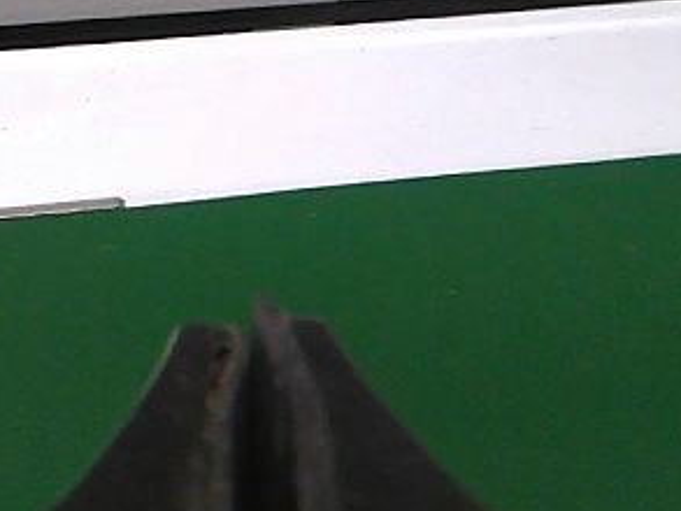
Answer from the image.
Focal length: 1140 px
Q: distance from camera to the spot at pixel x=335, y=393? I need it in centimetres. A rough figure will do. Number only.
A: 10
Q: distance from camera to the spot at pixel x=658, y=416? I need it in centimetres. A rough figure will do. Number only.
A: 35
Q: distance from camera to the spot at pixel x=607, y=249? I need it in centimetres. A rough figure will do. Number only.
A: 39
Q: distance from camera to the spot at pixel x=675, y=87? I need it in centimetres. A rough figure will do. Number only.
A: 55
